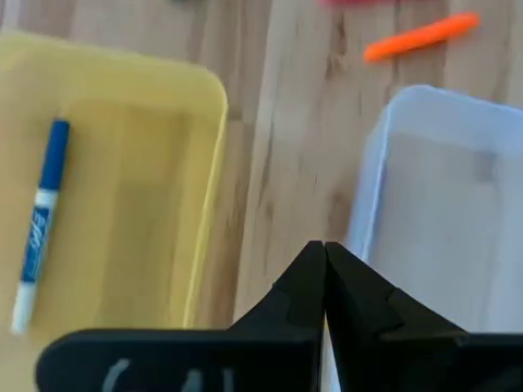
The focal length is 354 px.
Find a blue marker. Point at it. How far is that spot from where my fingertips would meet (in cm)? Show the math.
Where the fingertips would meet: at (329, 261), depth ≈ 11.0 cm
Blue marker: at (38, 222), depth ≈ 21.8 cm
Forward = object depth - fingertip depth = 21.8 - 11.0 = 10.8 cm
Right of the fingertips ≈ -17.1 cm
Down from the fingertips ≈ -0.5 cm
Distance = √(forward² + right² + down²) = √(10.8² + (-17.1)² + (-0.5)²) = 20.2 cm
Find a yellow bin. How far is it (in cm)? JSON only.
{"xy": [88, 185], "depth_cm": 23.3}
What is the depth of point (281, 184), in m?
0.245
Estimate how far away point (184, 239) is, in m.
0.237
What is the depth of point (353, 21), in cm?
25.5
